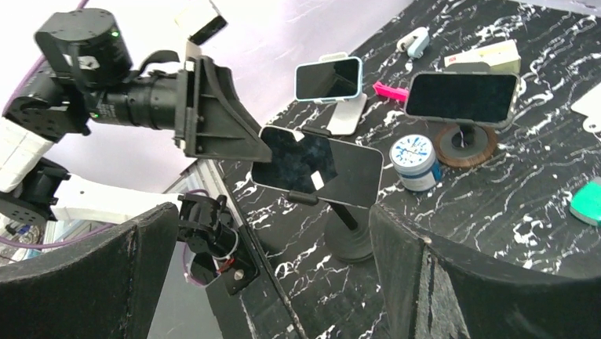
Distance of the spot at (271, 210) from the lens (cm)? 68.2 cm
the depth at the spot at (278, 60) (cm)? 84.5 cm
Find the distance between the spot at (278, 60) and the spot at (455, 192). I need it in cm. 53.1 cm
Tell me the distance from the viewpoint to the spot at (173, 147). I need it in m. 0.853 m
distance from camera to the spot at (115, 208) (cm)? 53.3 cm
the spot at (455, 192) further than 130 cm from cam nope
